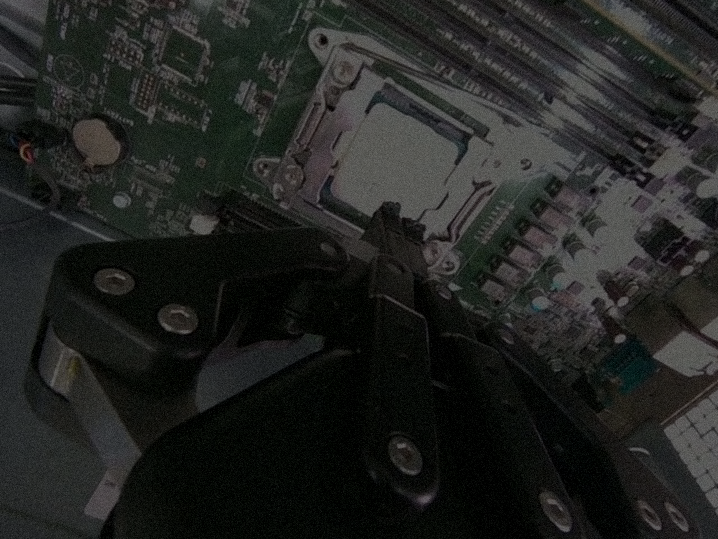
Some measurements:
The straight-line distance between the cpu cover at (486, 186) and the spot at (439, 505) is 14.2 cm.
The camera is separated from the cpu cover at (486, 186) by 18.3 cm.
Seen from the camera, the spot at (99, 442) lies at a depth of 6.8 cm.
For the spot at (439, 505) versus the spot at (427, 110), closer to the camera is the spot at (439, 505).
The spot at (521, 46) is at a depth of 15.9 cm.
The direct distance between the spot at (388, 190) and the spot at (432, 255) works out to 3.8 cm.
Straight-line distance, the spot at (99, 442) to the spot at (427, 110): 15.0 cm.
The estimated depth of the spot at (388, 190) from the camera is 18.4 cm.
